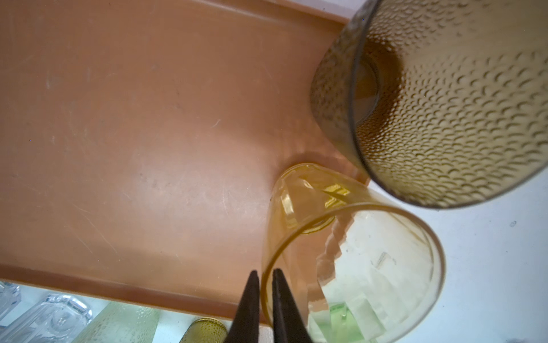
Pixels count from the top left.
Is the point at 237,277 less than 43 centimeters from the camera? Yes
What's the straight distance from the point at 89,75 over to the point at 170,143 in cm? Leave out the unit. 7.1
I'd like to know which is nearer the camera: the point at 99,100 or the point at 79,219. point at 99,100
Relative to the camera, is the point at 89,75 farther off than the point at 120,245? No
